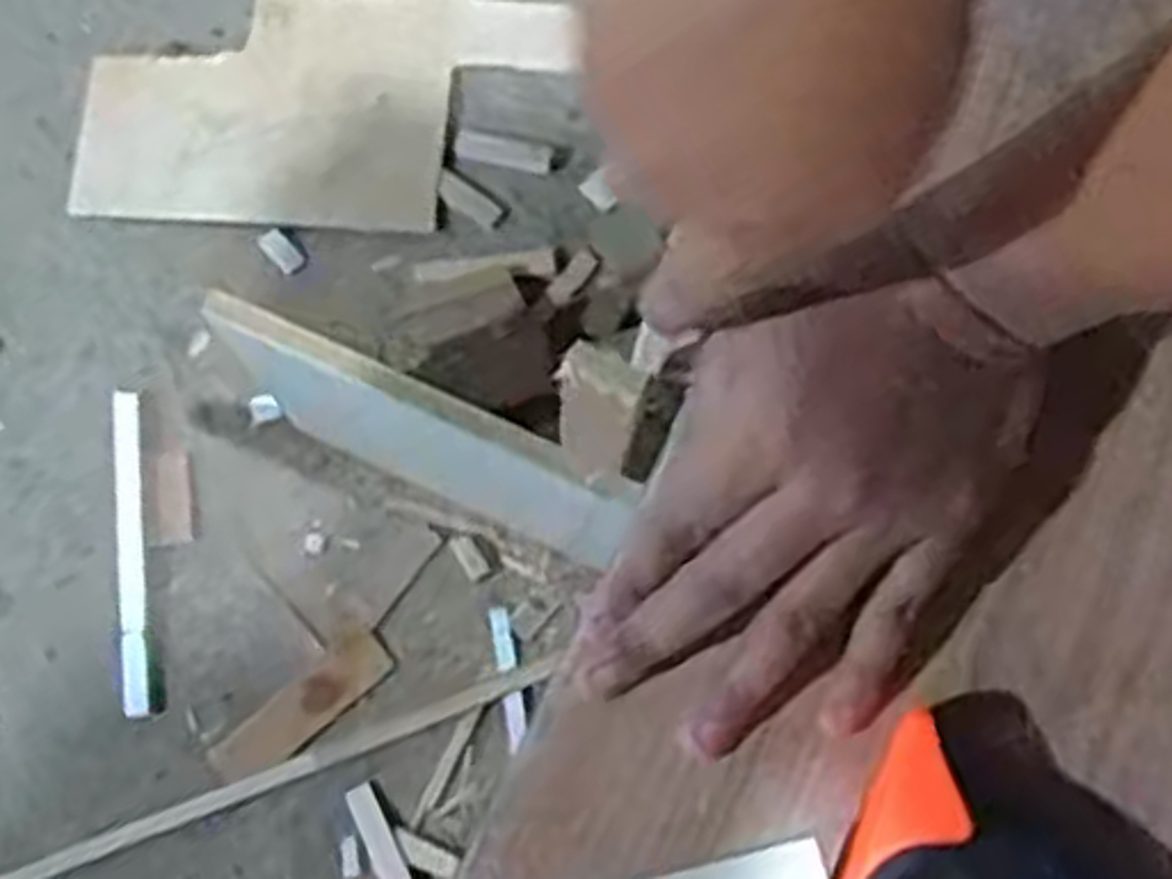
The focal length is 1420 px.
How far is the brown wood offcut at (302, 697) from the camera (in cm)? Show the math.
Edges: (220, 778), (383, 642)
Actual size ≈ 17.5 cm
Size in pixels = √((383 − 220)² + (778 − 642)²) = 212 px
Depth = focal length × actual size / size in pixels = 1420 × 17.5 / 212 = 117.2 cm
